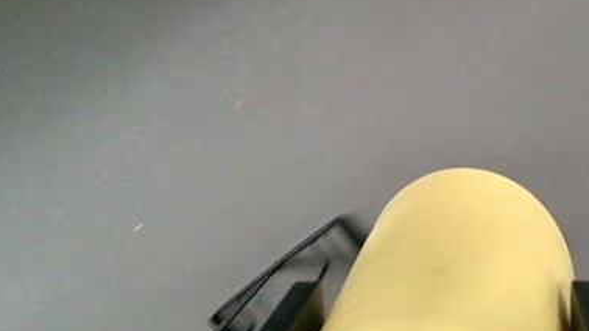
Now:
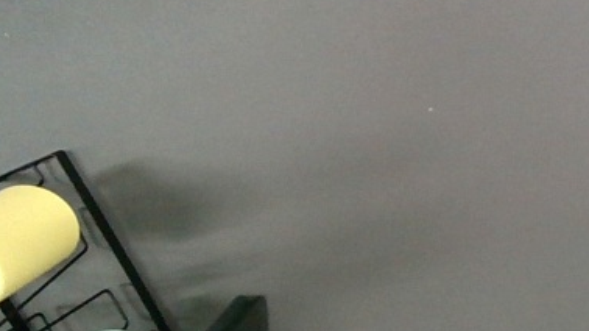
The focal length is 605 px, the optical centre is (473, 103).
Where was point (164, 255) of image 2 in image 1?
out of view
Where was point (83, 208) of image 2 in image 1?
hidden
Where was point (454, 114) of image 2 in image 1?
out of view
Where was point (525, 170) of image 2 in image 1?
out of view
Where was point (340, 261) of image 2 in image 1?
out of view
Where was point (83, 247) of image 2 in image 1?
out of view
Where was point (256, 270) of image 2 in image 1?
out of view
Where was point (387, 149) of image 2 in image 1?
out of view
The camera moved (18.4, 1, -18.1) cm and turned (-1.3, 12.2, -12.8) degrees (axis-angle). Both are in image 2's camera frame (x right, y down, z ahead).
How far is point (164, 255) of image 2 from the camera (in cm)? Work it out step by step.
In image 1: out of view, so can't triangulate
Depth by eye ≈ 60.2 cm
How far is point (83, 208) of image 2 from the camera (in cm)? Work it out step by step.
In image 1: hidden, so can't triangulate
Depth by eye ≈ 58.6 cm
